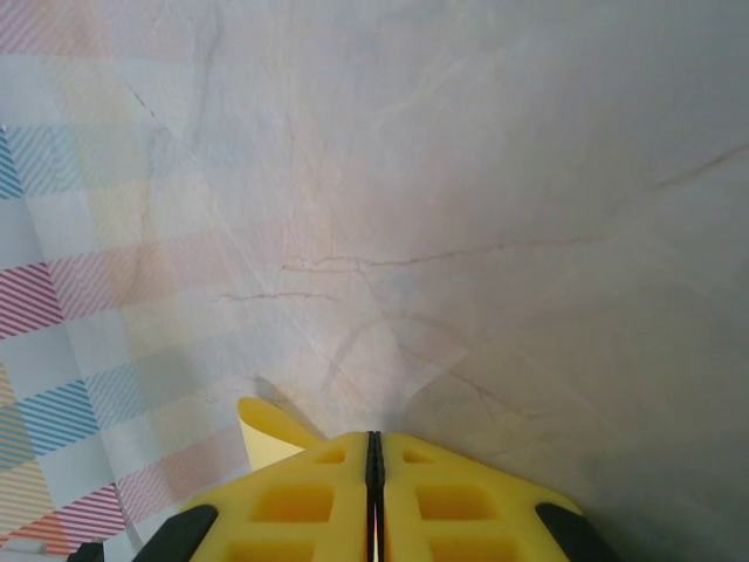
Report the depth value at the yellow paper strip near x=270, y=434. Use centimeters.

I'd estimate 12.6 centimetres.

